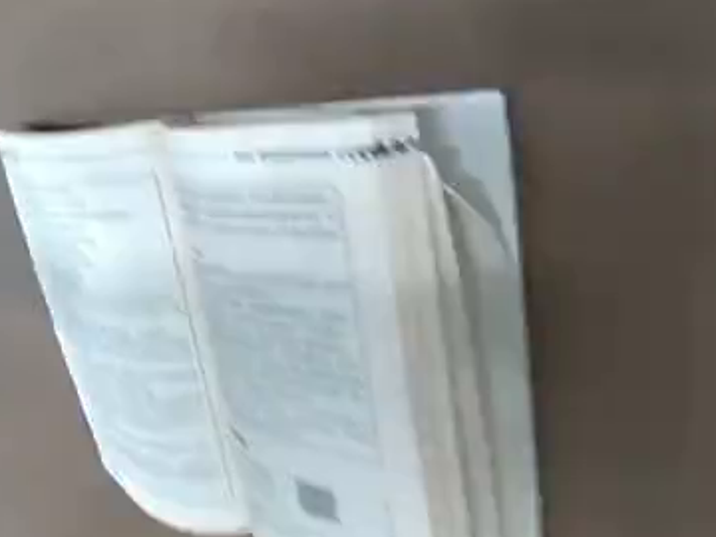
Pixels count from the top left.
Operator: Under 20cm from the camera, the spot at pixel (279, 10)? (Y/N)
Robot: N
Operator: Give me the range from the camera to the spot at pixel (585, 32). Round it.
Robot: roughly 26cm
Operator: Give the pixel coordinates of the book.
Robot: (293, 345)
